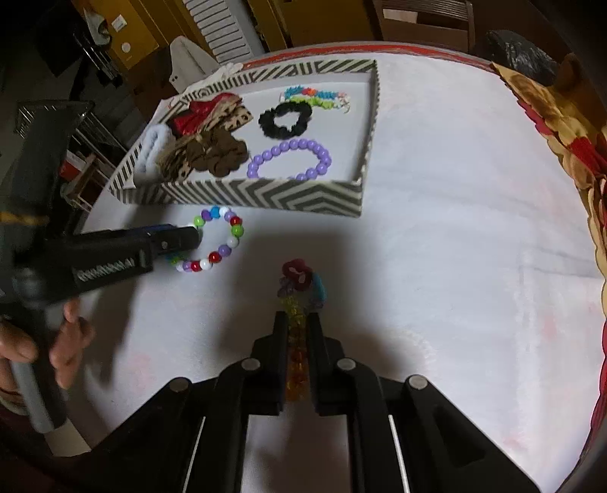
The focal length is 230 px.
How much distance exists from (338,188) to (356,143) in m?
0.085

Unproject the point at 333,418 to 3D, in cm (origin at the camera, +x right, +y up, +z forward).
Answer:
(2.3, -9.1, 10.9)

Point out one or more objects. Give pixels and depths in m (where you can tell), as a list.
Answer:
- rainbow bead bracelet (300, 281)
- tray (266, 195): 0.161 m

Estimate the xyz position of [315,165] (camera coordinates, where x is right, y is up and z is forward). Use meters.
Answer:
(0.019, 0.079, 0.185)

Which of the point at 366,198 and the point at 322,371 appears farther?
the point at 366,198

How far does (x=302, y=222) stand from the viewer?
0.166 metres

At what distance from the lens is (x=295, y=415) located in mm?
115

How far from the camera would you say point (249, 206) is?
0.182m

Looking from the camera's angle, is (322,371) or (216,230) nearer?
(322,371)

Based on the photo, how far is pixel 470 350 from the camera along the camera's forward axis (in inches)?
3.96

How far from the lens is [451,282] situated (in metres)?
0.120

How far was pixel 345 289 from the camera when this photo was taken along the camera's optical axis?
0.139 meters

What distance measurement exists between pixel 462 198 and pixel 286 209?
0.456 ft

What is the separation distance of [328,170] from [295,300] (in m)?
0.108

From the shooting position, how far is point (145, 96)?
756mm

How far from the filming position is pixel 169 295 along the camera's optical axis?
17.5cm

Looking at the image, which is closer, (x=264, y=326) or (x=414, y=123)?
(x=264, y=326)

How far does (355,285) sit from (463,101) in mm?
283
